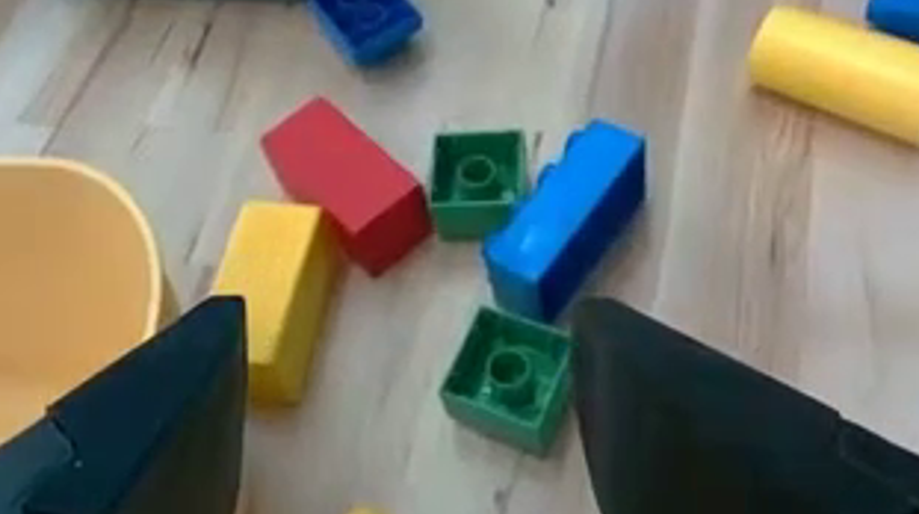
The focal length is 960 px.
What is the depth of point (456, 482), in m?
0.29
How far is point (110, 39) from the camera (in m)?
0.47
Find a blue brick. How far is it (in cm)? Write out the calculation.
Pixel: (545, 249)
Opposite edges: (503, 303), (637, 134)
Span in the image = √((637 - 503)² + (303 - 134)²) = 216 px
True span ≈ 7.1 cm
Depth = focal length · true span / span in the image = 960 · 7.1 / 216 = 31.6 cm
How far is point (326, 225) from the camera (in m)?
0.34
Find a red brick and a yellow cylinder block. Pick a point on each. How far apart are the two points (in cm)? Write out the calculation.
Red brick: pixel (335, 172), depth ≈ 34.0 cm
Yellow cylinder block: pixel (867, 78), depth ≈ 31.2 cm
Offset in the image plane ≈ 17.7 cm
Depth offset = 34.0 - 31.2 = 2.8 cm
Distance = √(offset in the image plane² + depth offset²) = √(17.7² + 2.8²) = 17.9 cm
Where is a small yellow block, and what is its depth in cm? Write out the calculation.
Pixel: (282, 246)
Opposite edges: (213, 285), (324, 316)
Span in the image = √((324 - 213)² + (316 - 285)²) = 115 px
True span ≈ 4.0 cm
Depth = focal length · true span / span in the image = 960 · 4.0 / 115 = 33.4 cm
